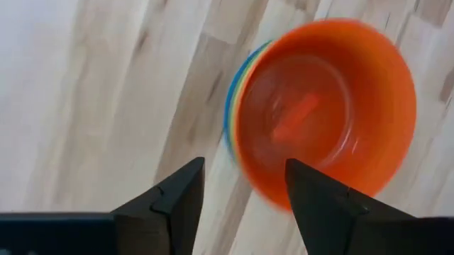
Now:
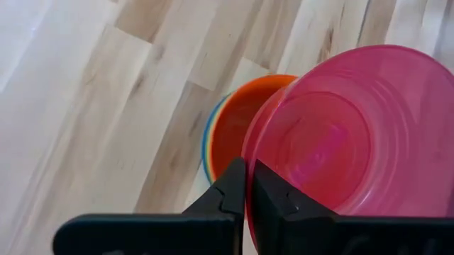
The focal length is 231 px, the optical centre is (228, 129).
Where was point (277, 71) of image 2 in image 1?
[316, 14]
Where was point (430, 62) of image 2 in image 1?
out of view
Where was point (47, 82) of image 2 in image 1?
[33, 42]
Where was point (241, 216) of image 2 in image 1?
on the gripper
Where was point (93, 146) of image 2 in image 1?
[98, 118]
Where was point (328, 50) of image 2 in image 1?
out of view
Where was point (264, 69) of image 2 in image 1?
[300, 11]
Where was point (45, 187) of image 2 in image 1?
[53, 164]
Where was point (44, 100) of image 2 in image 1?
[33, 65]
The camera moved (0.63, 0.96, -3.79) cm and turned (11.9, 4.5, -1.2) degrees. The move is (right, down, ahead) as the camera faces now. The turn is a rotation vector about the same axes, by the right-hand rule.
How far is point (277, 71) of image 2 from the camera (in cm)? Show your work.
Same point in image 1: (316, 14)
Lens distortion: small
With the camera's turn undone = (316, 14) rotated by (-11.9, -4.5, 1.2) degrees = (292, 72)
Parallax in x = 292 - 277 = 15 px
Pixels from centre = 292 - 228 = 64 px
Depth = (focal length · move right - pixels from centre · move ahead) / parallax = (231 · 0.63 - 64 · (-3.79)) / 15 = (145.53 - (-242.56)) / 15 = 388.09 / 15 = 25.9 cm
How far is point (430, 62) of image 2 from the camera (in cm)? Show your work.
Same point in image 1: out of view, so can't triangulate
Depth ≈ 11.5 cm
